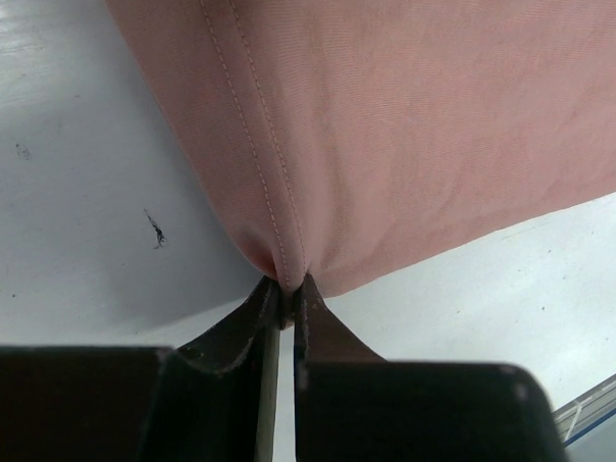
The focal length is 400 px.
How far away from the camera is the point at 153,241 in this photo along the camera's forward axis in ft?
0.407

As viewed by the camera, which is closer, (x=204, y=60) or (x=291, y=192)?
(x=204, y=60)

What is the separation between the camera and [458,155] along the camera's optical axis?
6.13 inches

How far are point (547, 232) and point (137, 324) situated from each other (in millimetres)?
205

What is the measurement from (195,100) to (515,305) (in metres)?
0.217

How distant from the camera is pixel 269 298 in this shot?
11.4 centimetres

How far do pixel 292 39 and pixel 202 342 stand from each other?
0.080m

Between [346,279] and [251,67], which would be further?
[346,279]

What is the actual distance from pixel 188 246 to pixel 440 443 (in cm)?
11.2

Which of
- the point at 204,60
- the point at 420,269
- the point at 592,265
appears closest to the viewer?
the point at 204,60

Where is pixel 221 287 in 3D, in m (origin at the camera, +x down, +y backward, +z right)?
(0.020, -0.143, -0.031)

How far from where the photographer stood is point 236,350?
7.7cm

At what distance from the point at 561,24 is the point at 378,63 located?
7.9 centimetres

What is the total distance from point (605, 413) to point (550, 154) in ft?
1.310

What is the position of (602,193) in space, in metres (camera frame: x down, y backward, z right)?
(-0.020, -0.209, 0.155)

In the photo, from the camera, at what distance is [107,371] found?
0.033 metres

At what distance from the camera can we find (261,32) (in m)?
0.102

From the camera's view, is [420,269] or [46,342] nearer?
[46,342]

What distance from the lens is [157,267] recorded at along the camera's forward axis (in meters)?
0.129

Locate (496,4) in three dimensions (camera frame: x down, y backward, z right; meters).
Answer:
(-0.075, -0.131, 0.062)

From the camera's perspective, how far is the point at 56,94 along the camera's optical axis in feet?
0.314

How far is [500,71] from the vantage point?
0.477 ft

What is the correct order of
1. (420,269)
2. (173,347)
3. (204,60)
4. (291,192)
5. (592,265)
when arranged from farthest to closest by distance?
(592,265)
(420,269)
(173,347)
(291,192)
(204,60)
